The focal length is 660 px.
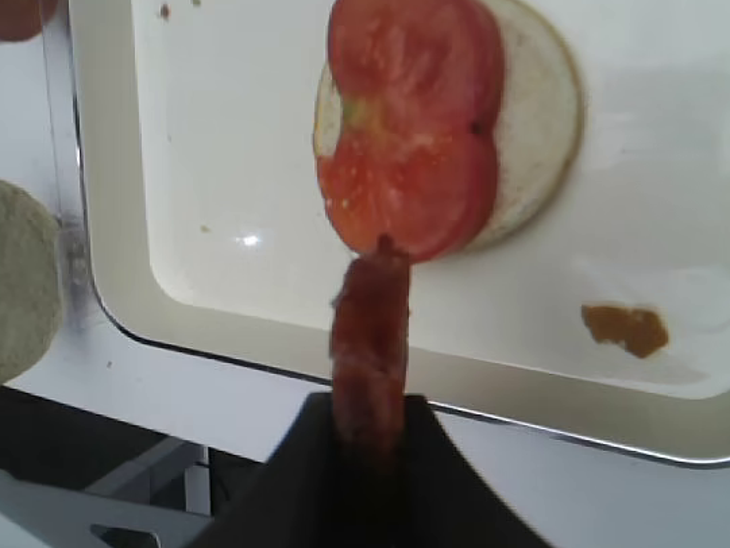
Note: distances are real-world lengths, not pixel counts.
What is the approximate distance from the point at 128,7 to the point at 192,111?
0.157ft

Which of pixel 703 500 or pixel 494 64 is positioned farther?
pixel 703 500

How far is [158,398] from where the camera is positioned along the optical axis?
0.31 metres

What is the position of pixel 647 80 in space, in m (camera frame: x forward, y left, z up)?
(0.192, -0.082, 0.057)

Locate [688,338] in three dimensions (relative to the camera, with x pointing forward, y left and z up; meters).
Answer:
(0.204, -0.100, -0.020)

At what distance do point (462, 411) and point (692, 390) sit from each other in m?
0.07

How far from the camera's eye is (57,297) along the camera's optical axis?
0.972ft

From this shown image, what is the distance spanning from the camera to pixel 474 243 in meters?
0.21

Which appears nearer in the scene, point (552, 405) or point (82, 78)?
point (552, 405)

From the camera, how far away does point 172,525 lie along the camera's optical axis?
422 mm

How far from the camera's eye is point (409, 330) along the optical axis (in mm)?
244

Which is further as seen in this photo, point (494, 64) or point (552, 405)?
point (552, 405)

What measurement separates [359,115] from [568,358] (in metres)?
0.11

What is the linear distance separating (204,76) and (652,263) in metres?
0.17

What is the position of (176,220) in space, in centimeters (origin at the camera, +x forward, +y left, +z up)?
(27.7, 7.9, 2.2)

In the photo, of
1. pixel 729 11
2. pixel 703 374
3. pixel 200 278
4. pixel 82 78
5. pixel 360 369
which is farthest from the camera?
pixel 200 278

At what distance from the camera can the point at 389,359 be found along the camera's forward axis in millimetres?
98

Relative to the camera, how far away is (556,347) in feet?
0.73

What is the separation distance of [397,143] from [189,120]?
0.330 ft

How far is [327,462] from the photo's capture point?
9.3cm

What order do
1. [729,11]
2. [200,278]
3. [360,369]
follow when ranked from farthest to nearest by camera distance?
[200,278], [729,11], [360,369]

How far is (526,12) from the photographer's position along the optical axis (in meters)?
0.19

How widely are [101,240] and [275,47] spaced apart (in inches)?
4.16
